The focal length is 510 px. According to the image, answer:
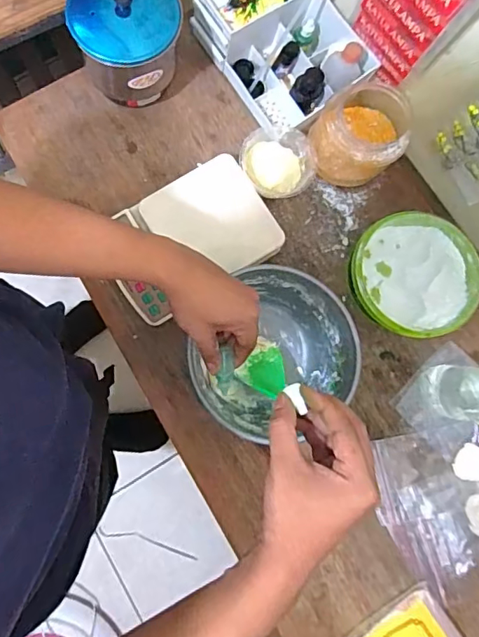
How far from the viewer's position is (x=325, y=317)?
2.192 feet

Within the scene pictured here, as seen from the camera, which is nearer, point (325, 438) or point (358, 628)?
point (325, 438)

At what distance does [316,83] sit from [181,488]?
1.099 metres

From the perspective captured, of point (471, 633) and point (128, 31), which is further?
point (471, 633)

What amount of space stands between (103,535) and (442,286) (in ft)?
3.638

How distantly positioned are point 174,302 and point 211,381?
0.205 meters

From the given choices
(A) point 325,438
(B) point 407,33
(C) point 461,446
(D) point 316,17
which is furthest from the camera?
(C) point 461,446

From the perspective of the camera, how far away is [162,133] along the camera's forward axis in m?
0.698

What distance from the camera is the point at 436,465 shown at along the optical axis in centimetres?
72.1

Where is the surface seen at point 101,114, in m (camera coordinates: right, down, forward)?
(-0.202, -0.300, 0.681)

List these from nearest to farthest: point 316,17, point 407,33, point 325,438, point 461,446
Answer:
point 325,438
point 407,33
point 316,17
point 461,446

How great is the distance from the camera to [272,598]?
0.402 meters

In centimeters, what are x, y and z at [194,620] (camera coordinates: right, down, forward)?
(-3.7, 20.9, 39.9)

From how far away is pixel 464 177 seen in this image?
2.080 feet

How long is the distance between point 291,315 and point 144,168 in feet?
0.954

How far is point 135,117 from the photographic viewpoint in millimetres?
689

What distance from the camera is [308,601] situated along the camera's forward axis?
0.702 meters

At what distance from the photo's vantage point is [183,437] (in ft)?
2.304

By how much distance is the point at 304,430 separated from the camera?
1.568ft

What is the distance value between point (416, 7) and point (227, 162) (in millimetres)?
274

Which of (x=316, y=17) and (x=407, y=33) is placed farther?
(x=316, y=17)

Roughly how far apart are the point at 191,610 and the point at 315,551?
0.100 meters

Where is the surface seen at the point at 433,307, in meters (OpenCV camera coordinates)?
(0.238, -0.022, 0.687)
